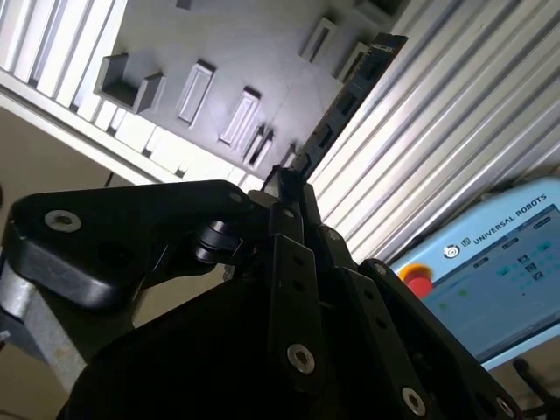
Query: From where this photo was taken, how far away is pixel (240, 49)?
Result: 305 mm.
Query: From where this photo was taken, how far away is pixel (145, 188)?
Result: 92 mm.
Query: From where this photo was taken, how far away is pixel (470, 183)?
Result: 370 mm.
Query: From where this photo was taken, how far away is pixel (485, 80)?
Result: 321 mm.
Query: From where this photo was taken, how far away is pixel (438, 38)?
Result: 306 mm.
